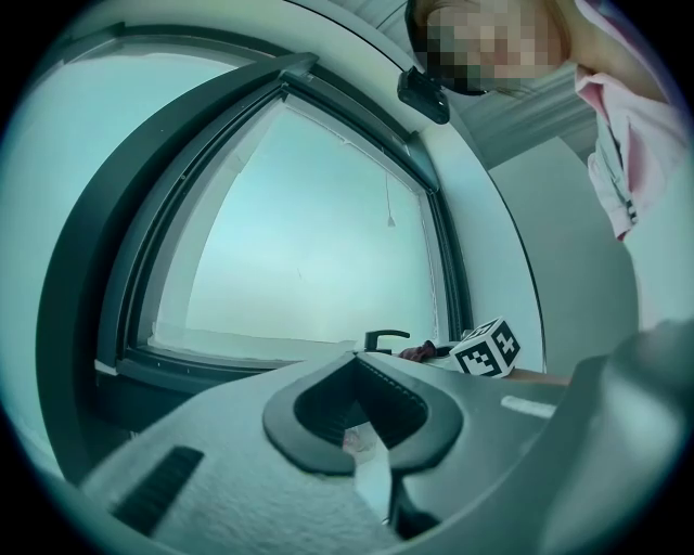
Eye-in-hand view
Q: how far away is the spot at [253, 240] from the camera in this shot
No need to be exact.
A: 11 inches
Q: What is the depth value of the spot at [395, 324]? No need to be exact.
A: 17 inches
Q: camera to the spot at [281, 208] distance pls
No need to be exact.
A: 13 inches
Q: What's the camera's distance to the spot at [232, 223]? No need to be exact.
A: 10 inches
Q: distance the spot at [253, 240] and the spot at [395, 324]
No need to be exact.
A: 16 inches
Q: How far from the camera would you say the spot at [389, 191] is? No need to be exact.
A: 24 inches
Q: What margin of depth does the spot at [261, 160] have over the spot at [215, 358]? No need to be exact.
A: 5 inches
